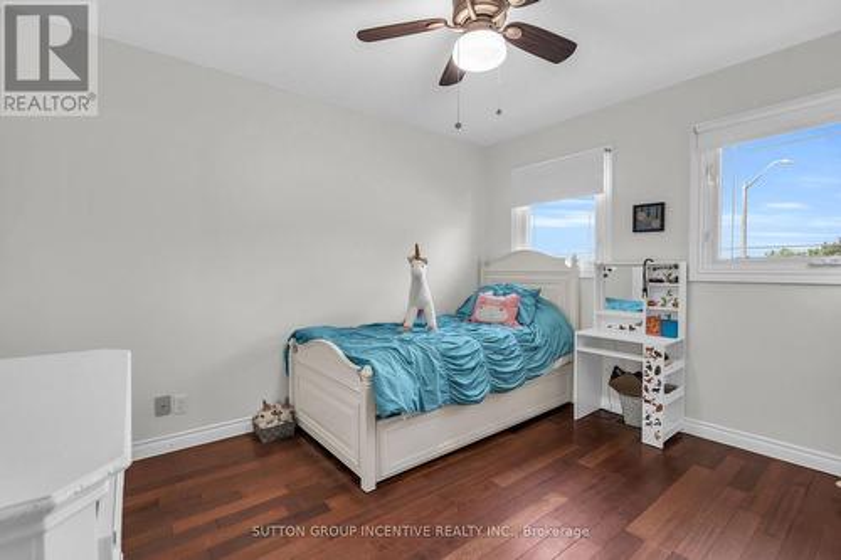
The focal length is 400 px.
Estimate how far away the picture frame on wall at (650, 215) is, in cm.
291.4
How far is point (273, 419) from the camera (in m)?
2.680
